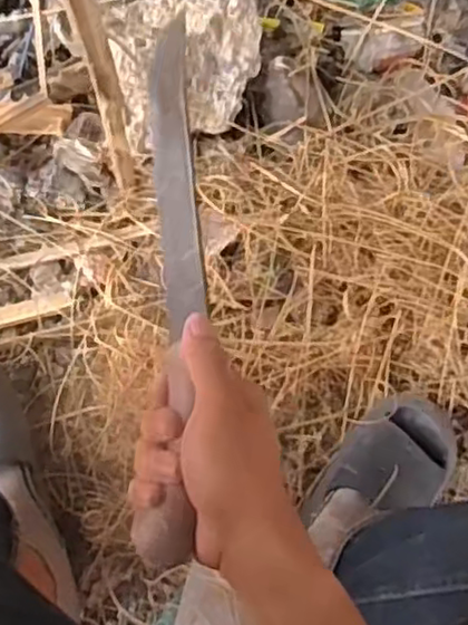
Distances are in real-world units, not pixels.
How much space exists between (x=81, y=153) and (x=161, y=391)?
1.985 feet

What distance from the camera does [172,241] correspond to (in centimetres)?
49.3

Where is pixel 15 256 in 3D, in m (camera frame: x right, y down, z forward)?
(-0.278, -0.071, 0.911)

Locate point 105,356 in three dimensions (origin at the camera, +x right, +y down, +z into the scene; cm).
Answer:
(-15.5, 5.3, 86.6)

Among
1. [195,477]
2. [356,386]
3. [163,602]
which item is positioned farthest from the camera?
[356,386]

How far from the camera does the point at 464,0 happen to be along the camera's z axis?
109.3cm

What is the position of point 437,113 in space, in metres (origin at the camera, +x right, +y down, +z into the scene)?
(0.287, -0.284, 1.079)

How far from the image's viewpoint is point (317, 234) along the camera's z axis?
95.0cm

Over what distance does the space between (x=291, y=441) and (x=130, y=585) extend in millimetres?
245

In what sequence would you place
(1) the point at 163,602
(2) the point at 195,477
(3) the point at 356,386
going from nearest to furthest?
(2) the point at 195,477 → (1) the point at 163,602 → (3) the point at 356,386

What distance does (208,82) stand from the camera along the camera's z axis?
98.4 cm

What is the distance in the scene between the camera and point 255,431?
1.277ft

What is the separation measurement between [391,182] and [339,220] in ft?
0.32

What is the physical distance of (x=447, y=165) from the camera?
1033 mm

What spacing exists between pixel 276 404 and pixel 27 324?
1.044 ft

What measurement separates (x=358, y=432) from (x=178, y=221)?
18.00 inches

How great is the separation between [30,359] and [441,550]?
507mm

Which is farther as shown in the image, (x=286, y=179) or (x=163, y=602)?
(x=286, y=179)

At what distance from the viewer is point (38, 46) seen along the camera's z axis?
99.9 cm

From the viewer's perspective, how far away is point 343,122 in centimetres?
103.6

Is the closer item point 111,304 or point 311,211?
point 111,304

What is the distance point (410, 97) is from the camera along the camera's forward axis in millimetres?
1086

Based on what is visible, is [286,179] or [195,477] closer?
[195,477]
